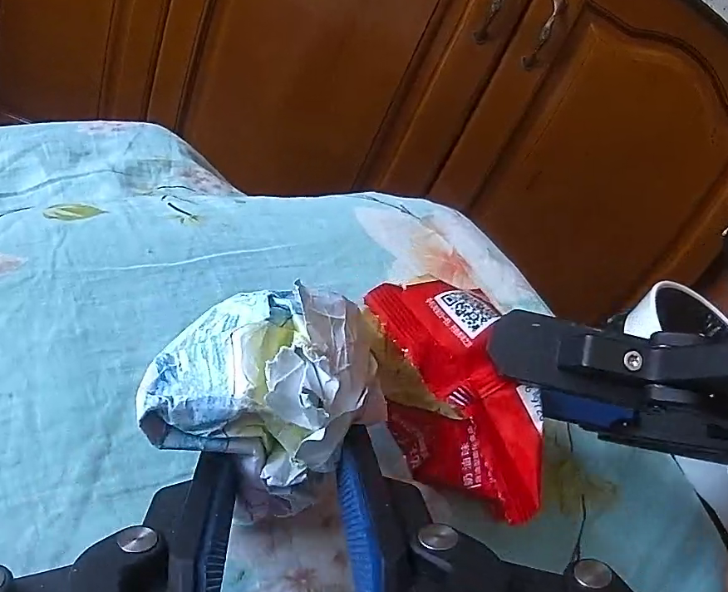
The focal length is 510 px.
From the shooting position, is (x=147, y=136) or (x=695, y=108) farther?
(x=695, y=108)

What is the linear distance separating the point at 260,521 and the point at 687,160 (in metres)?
0.723

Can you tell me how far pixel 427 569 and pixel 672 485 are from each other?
0.205m

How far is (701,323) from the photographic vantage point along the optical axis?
1.163 ft

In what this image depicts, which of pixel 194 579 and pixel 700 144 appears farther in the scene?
pixel 700 144

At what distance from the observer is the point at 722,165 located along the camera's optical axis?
23.42 inches

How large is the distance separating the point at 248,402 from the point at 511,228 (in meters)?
0.691

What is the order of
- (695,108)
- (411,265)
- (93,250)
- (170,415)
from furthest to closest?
(695,108) > (411,265) > (93,250) > (170,415)

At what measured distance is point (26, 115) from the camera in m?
0.783

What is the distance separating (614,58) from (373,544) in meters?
0.670

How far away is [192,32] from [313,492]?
2.376ft

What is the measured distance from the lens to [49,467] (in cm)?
11.7

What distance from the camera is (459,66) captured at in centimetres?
61.6

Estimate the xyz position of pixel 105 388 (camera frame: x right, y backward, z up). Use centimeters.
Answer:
(-7.7, -14.2, -2.8)

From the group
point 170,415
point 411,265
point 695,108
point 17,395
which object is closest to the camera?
point 170,415

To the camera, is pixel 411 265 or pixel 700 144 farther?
pixel 700 144

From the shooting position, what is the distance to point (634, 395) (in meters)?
0.117

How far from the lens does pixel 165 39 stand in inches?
26.15

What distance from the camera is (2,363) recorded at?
0.130 meters

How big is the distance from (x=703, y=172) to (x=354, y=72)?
1.674ft

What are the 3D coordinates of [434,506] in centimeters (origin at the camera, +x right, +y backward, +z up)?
(2.4, -15.8, -6.7)

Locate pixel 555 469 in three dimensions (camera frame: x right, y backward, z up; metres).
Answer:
(0.079, -0.191, -0.068)

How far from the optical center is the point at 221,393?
0.333 feet
